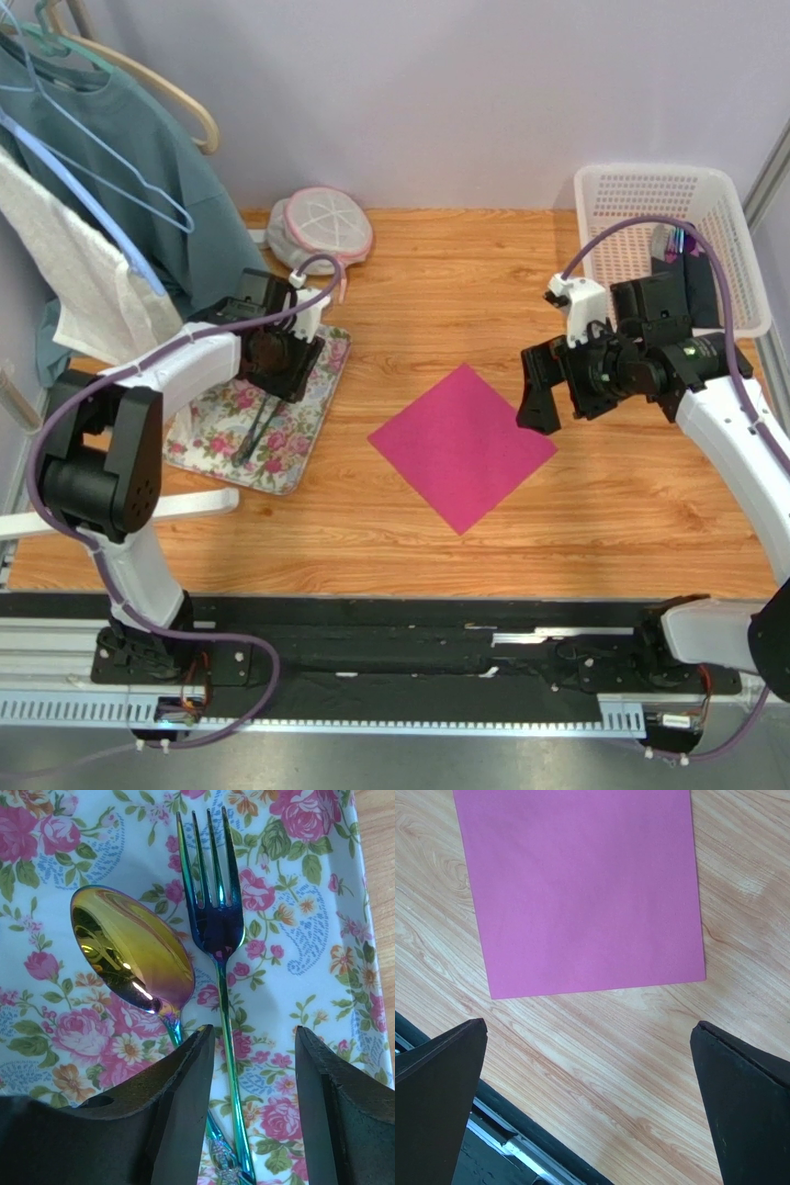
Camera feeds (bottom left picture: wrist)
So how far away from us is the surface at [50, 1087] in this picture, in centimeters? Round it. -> Roughly 21 centimeters.
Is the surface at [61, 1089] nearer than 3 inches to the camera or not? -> no
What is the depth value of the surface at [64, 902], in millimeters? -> Its depth is about 167 millimeters.
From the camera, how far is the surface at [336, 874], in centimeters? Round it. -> The depth is 14 centimeters.
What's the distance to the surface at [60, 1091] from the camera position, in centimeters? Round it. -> It's roughly 21 centimeters from the lens.
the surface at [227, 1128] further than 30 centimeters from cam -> no
